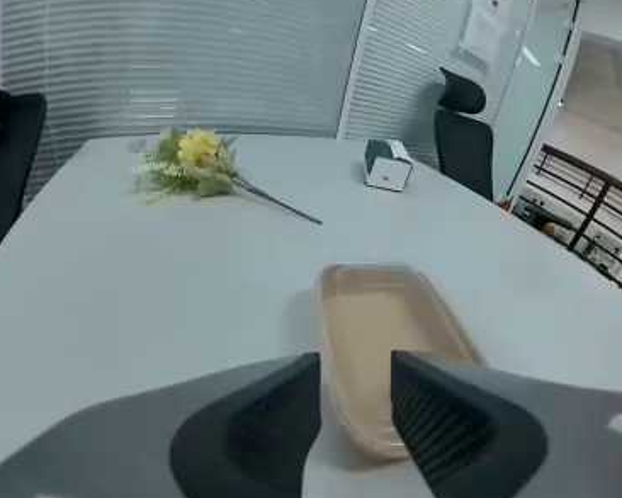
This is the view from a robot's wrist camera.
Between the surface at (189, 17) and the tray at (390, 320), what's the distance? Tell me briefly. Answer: It comes to 815 mm.
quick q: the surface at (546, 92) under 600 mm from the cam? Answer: no
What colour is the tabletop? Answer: White
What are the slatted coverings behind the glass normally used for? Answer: Blocking light and providing privacy
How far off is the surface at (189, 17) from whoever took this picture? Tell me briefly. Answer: It's about 498 mm away.
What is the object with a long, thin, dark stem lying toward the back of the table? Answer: A bunch of flowers
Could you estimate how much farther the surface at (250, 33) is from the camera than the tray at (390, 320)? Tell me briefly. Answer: Roughly 355 mm.
